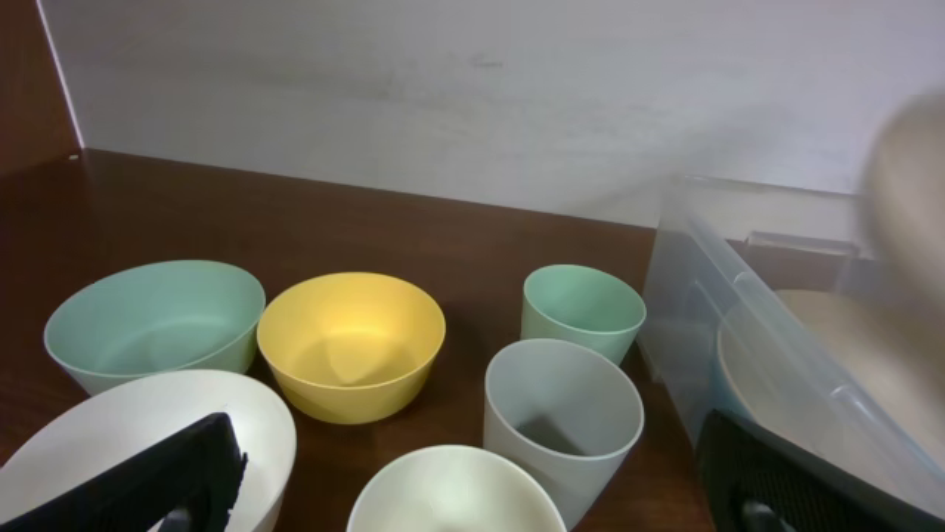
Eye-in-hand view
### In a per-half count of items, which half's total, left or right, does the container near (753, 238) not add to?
Left.

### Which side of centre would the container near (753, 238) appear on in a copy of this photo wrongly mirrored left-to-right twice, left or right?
Right.

